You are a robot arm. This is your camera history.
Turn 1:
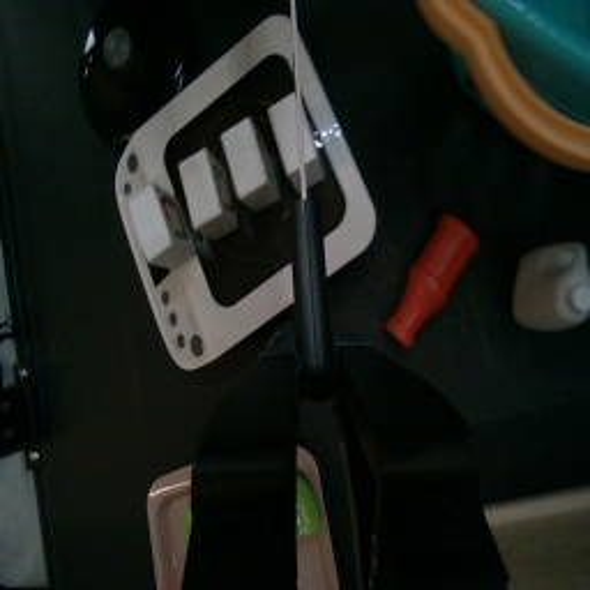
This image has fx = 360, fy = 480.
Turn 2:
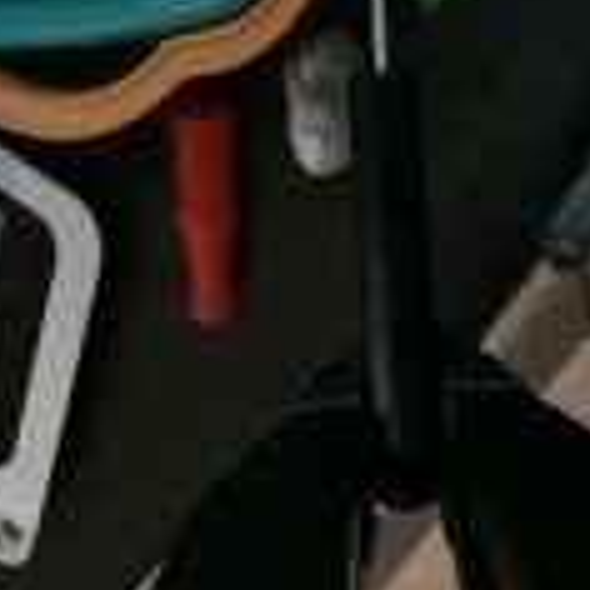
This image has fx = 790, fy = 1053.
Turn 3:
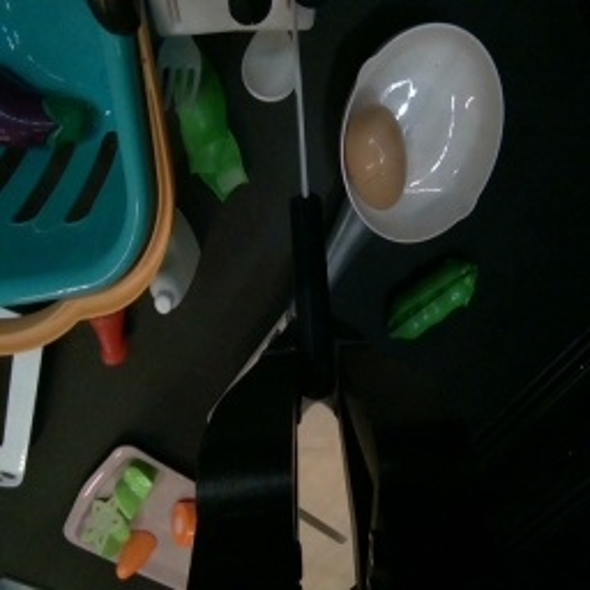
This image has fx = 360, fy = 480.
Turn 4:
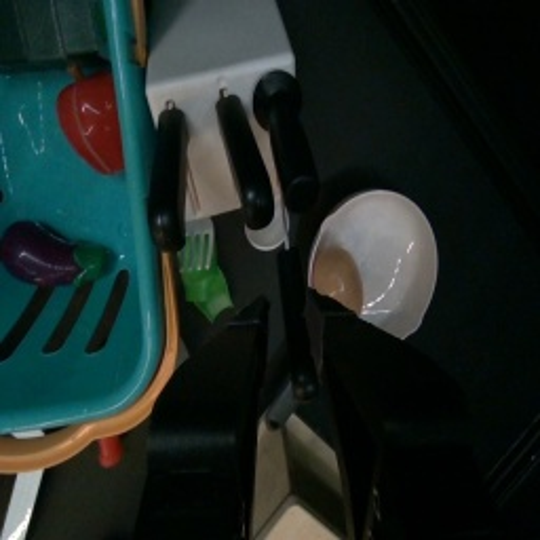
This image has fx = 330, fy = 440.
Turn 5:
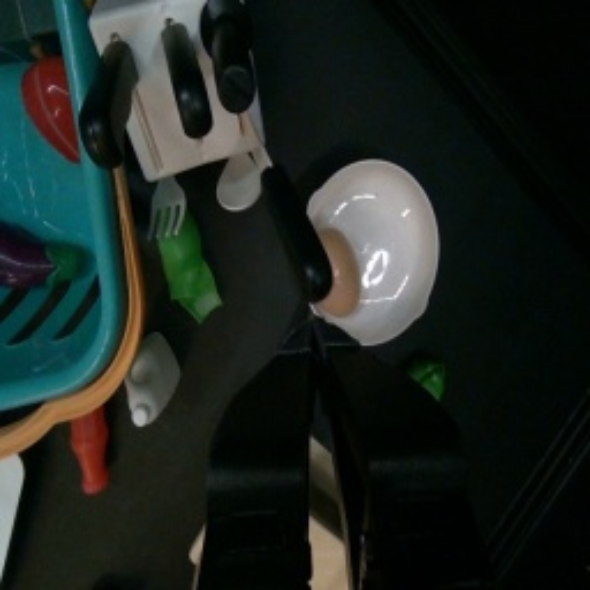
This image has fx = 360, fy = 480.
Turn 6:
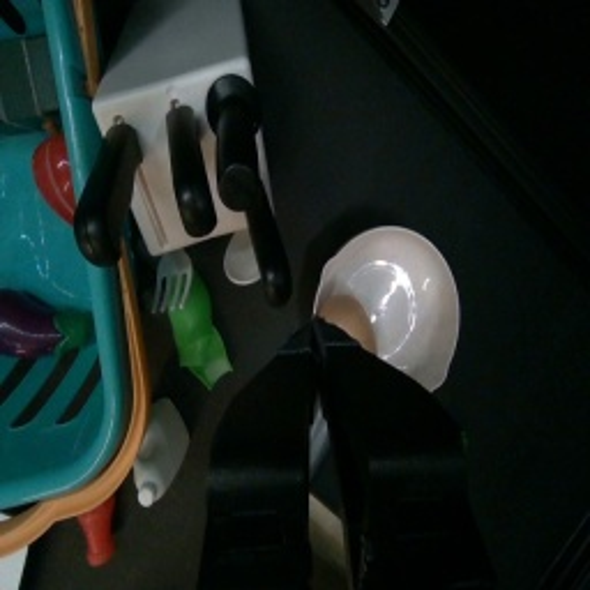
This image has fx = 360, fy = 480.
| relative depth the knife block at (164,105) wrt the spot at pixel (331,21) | -0.124 m |
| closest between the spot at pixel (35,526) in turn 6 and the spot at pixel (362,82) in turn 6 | The spot at pixel (35,526) in turn 6 |
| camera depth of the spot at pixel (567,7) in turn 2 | 0.313 m |
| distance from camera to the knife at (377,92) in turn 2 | 0.123 m |
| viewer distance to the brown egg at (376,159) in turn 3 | 0.246 m |
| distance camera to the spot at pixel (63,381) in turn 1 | 0.328 m |
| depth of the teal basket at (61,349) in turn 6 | 0.266 m |
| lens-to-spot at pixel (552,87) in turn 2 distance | 0.322 m |
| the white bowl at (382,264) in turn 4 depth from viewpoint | 0.302 m |
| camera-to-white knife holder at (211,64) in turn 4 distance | 0.148 m |
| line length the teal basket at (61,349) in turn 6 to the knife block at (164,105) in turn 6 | 0.189 m |
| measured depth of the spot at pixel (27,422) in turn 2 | 0.397 m |
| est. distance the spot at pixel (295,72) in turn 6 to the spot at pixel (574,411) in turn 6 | 0.333 m |
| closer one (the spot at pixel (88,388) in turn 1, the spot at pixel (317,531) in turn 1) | The spot at pixel (317,531) in turn 1 |
